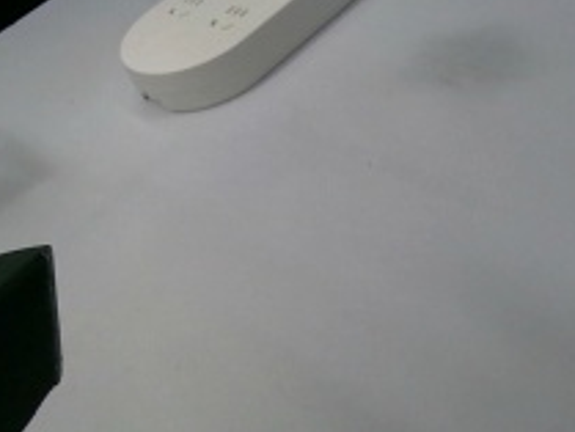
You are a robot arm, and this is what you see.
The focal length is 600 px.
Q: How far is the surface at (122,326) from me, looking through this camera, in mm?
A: About 264 mm.
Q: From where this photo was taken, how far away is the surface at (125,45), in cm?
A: About 37.6 cm.
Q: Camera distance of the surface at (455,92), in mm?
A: About 298 mm.
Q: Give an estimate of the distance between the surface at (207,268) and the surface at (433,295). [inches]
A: About 4.0 in.
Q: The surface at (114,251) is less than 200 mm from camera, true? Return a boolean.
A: False
